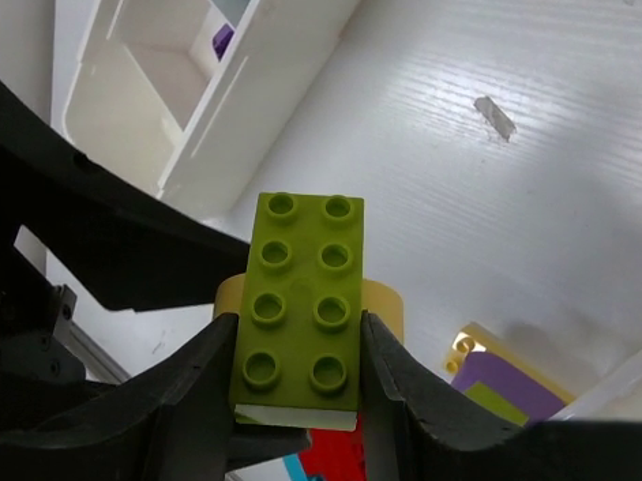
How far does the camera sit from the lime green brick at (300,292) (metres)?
About 0.141 metres
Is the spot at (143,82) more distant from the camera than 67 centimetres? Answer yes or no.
No
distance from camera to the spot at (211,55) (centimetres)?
About 45.1 centimetres
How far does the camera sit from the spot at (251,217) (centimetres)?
About 45.2 centimetres
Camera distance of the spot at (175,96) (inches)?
About 16.3 inches
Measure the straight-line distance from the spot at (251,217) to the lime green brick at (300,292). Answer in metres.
About 0.317 metres
